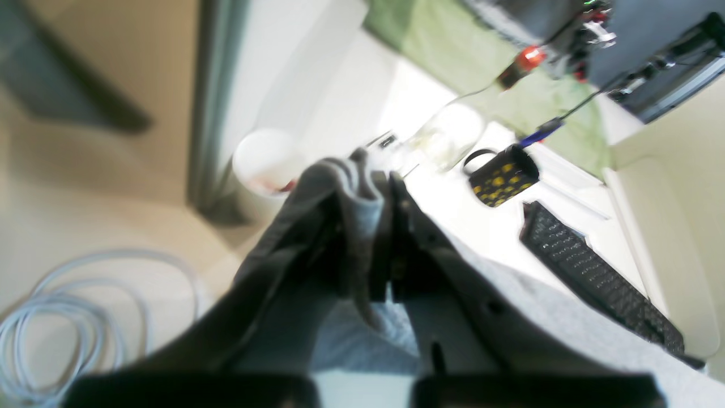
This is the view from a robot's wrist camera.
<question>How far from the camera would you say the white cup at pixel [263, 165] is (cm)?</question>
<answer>36.3</answer>
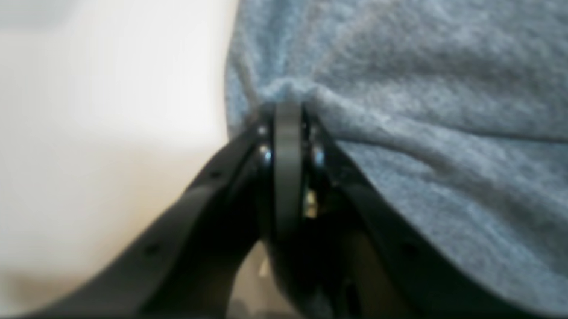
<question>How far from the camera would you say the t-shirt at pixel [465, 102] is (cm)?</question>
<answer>11.4</answer>
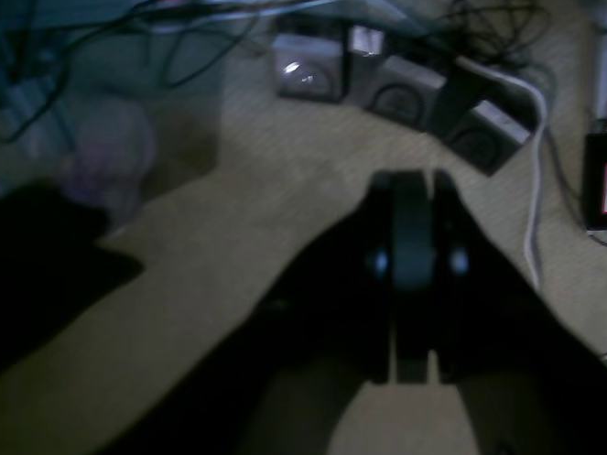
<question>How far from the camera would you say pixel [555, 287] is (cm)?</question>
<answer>82.6</answer>
